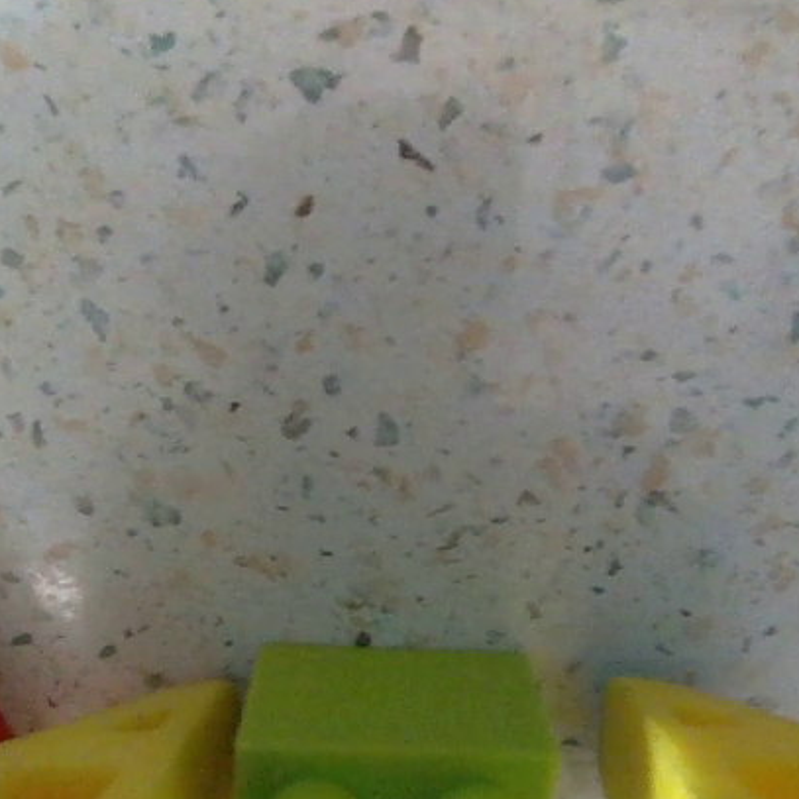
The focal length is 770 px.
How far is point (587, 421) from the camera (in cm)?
8.5
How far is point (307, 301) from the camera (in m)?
0.08
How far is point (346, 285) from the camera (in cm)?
8.0
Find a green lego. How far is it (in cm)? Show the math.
Location: (395, 723)
Edges: (236, 770), (558, 770)
Span in pixels = 558 - 236 = 322 px
Real span ≈ 3.1 cm
Depth = focal length × real span / span in pixels = 770 × 3.1 / 322 = 7.4 cm
